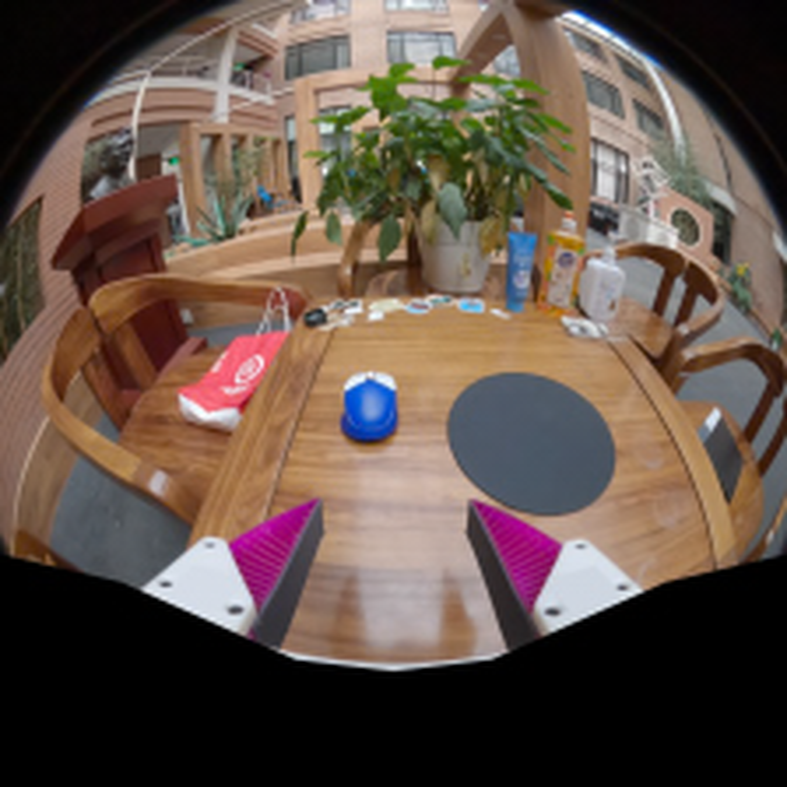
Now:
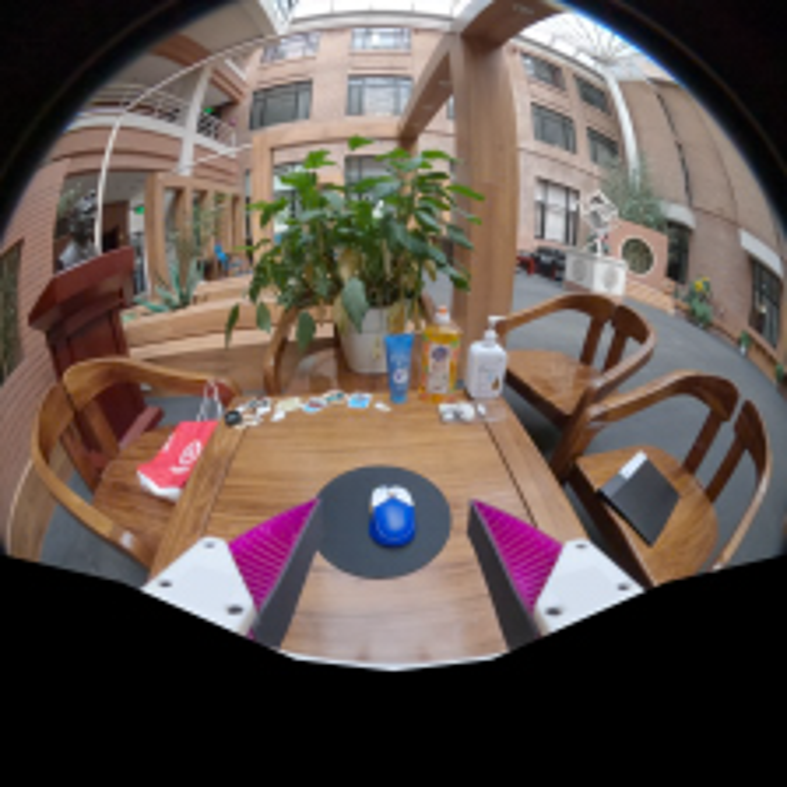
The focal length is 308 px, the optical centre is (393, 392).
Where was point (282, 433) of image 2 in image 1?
[384, 335]
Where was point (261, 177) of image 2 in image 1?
[307, 117]
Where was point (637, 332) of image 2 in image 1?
[708, 291]
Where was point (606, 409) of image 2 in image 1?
[696, 354]
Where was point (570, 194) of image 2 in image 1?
[620, 156]
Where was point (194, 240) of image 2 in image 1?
[235, 181]
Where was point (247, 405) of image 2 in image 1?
[332, 306]
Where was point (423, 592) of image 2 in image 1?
[602, 527]
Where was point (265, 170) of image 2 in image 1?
[310, 111]
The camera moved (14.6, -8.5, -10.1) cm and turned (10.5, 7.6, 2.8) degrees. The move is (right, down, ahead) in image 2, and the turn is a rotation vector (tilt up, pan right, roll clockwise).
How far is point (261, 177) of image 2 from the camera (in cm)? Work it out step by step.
Same point in image 1: (307, 117)
Lens distortion: too large to triangulate
Depth ≈ 343.0 cm
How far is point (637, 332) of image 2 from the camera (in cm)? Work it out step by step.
Same point in image 1: (708, 291)
Lens distortion: too large to triangulate
Depth ≈ 101.4 cm
